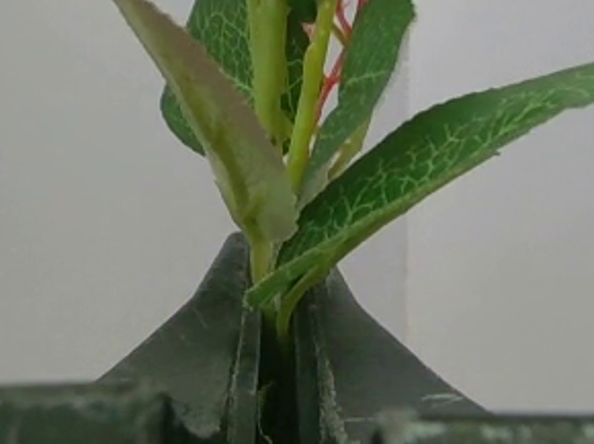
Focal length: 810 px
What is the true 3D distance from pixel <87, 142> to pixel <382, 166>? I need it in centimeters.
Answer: 37.4 cm
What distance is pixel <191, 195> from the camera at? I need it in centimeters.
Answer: 49.7 cm
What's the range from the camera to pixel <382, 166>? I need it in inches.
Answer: 4.1 in
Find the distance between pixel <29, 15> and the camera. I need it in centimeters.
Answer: 41.7 cm
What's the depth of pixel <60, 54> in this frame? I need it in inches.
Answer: 17.0 in
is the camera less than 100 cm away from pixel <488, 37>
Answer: yes
